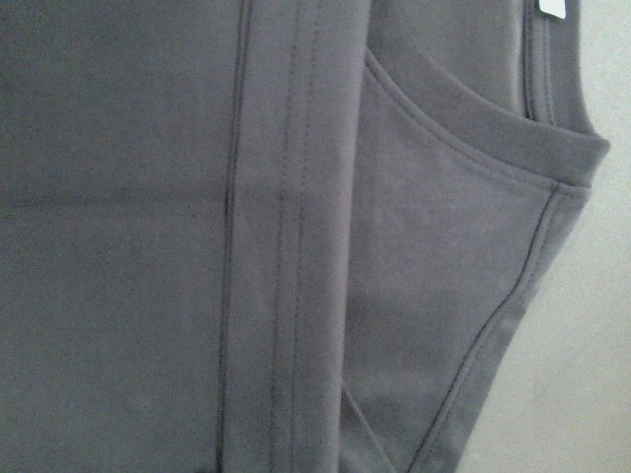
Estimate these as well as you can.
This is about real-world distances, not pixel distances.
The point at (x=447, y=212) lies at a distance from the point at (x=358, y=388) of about 0.067 m.
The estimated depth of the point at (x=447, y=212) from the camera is 0.158 m.
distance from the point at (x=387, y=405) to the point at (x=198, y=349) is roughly 0.067 m
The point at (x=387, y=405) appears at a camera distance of 0.155 m.
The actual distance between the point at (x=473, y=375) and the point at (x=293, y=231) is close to 0.084 m.
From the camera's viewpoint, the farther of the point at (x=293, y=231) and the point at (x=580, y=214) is the point at (x=580, y=214).
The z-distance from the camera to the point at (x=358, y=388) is 0.152 m.
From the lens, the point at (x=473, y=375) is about 0.162 m away.
